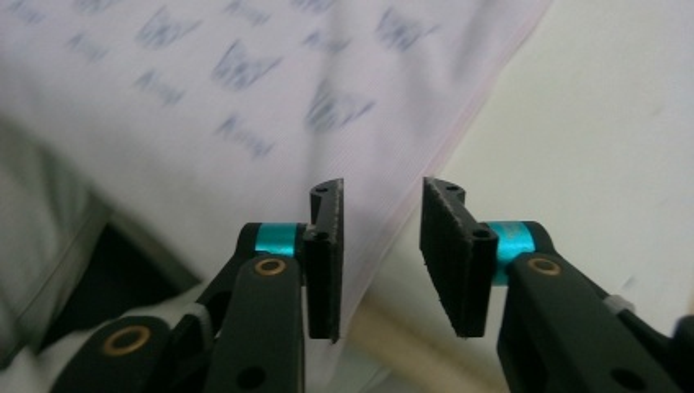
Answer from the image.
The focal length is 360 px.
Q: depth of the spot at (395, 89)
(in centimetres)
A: 15.6 centimetres
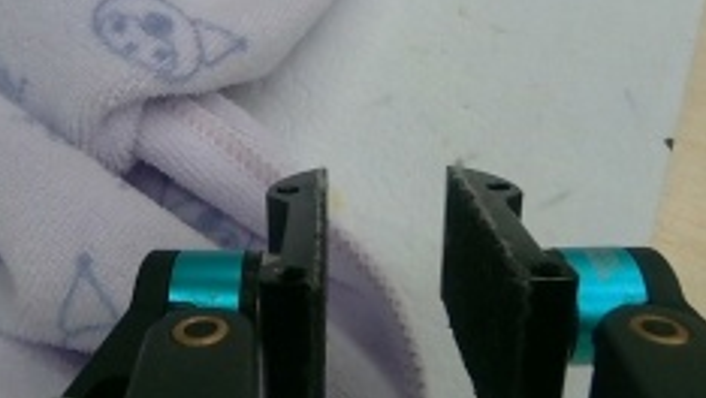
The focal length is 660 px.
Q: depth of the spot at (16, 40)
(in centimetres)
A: 13.9 centimetres
